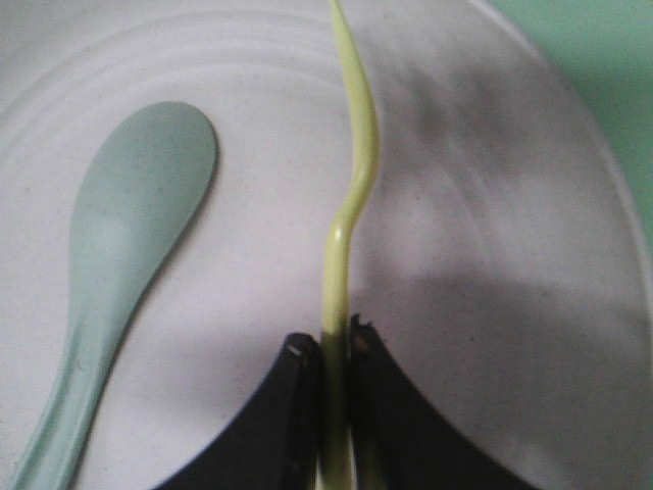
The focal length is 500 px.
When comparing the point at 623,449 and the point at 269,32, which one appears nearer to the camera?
the point at 623,449

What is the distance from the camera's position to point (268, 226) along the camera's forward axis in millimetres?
159

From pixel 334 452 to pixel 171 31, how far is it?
0.13 m

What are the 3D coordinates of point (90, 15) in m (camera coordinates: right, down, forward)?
(-0.071, -0.066, 0.154)

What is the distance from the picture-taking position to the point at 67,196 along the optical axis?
164 millimetres

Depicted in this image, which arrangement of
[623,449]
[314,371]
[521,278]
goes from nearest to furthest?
[314,371] < [623,449] < [521,278]

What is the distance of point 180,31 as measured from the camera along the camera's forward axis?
6.24 inches

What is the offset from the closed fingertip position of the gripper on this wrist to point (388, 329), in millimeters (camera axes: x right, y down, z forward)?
(17, -3, 37)

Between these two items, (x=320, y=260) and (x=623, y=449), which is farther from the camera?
(x=320, y=260)

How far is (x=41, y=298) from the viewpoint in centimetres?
16.2

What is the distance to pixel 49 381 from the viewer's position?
160 mm

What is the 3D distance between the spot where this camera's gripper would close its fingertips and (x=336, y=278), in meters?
0.02

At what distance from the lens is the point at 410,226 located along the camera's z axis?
155 millimetres

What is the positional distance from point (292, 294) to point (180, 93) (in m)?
0.07

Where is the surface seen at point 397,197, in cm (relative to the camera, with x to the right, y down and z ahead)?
(2.3, -1.1, 15.6)

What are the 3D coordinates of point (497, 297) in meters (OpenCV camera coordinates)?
(0.051, 0.019, 0.149)

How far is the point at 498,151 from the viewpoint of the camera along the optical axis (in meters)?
0.15

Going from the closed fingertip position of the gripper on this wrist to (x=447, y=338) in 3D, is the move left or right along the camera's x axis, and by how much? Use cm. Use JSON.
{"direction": "right", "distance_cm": 3.4}

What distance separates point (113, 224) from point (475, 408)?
118 mm

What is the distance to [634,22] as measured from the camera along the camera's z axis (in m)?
0.15

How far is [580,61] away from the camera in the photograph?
0.16m

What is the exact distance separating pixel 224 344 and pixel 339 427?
65 mm

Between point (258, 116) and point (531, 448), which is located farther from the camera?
point (258, 116)

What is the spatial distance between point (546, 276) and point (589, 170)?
3.1cm

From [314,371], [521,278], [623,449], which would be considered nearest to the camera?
[314,371]

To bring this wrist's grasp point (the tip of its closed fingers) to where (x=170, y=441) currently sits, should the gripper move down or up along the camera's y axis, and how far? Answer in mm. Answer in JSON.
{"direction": "down", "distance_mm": 33}

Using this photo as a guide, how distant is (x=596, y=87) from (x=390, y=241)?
79 mm
